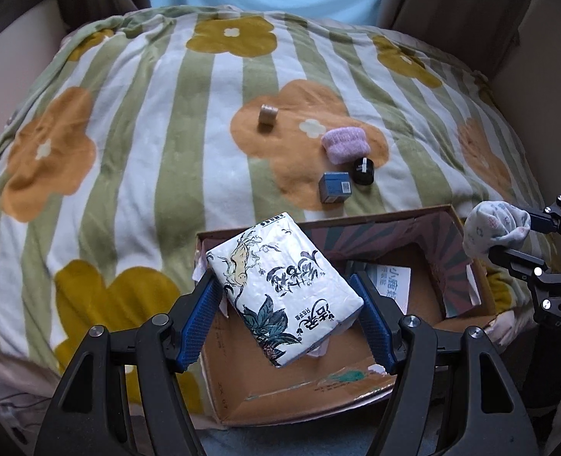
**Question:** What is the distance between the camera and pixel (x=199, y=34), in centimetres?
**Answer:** 47.2 centimetres.

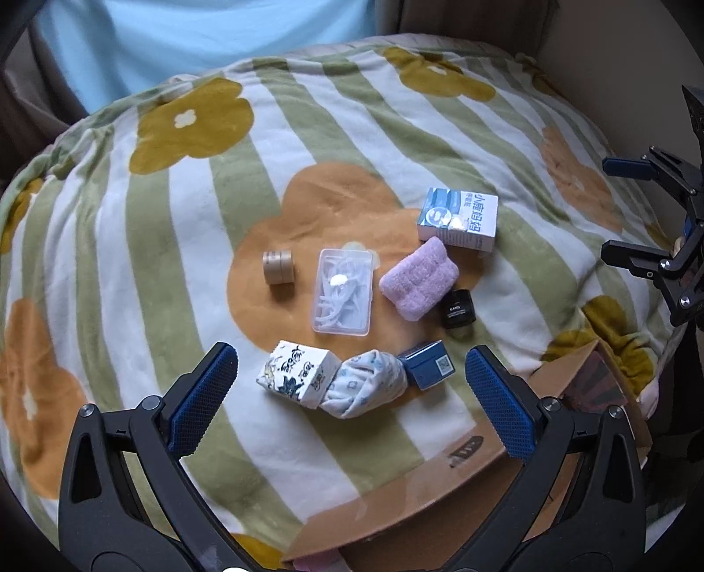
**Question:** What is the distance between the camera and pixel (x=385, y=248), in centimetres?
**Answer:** 31.4 centimetres.

